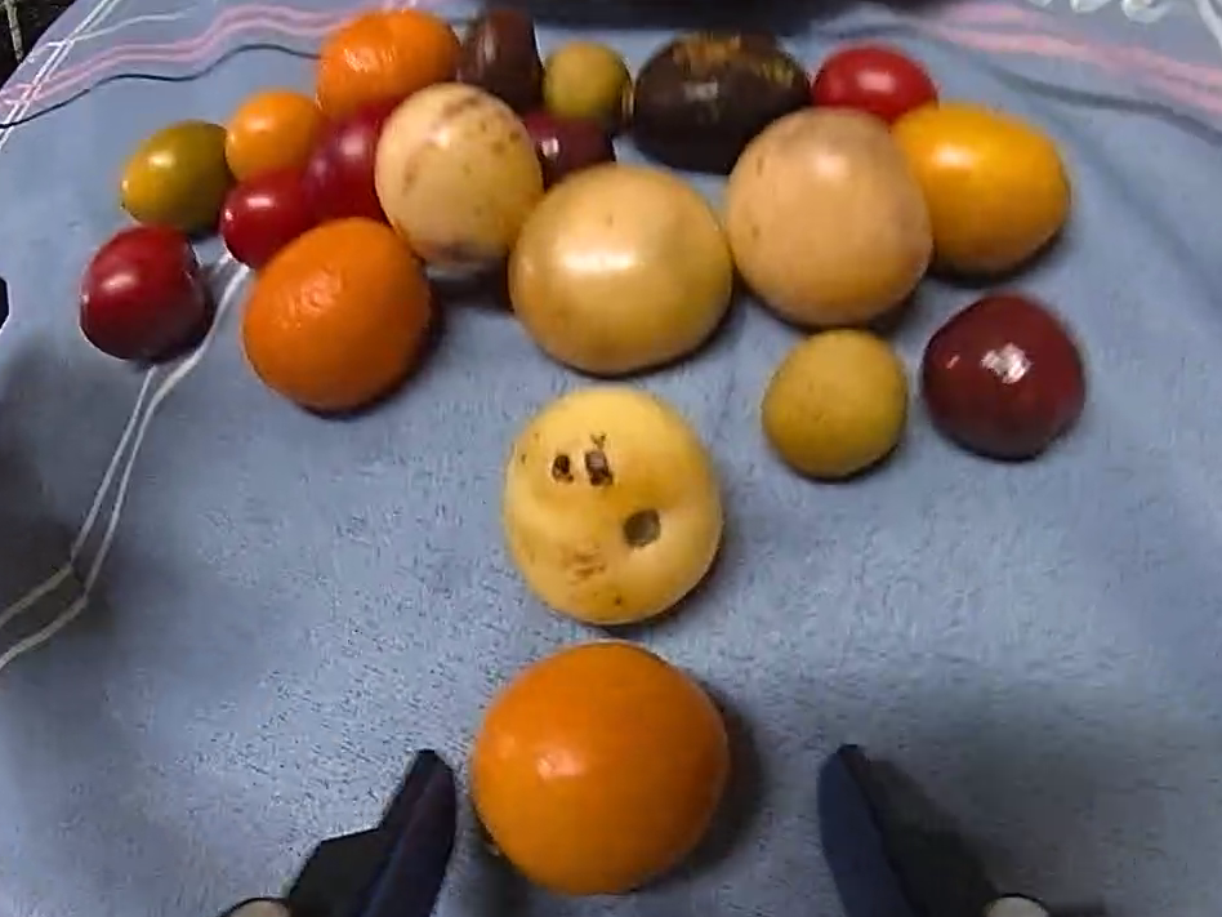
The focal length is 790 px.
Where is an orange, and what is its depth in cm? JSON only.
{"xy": [603, 748], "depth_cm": 10.3}
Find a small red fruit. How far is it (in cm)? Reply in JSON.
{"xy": [869, 79], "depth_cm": 15.3}
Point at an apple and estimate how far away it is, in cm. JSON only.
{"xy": [146, 306], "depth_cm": 17.7}
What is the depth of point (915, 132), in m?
0.14
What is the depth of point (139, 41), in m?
0.30
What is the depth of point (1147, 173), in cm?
15.4
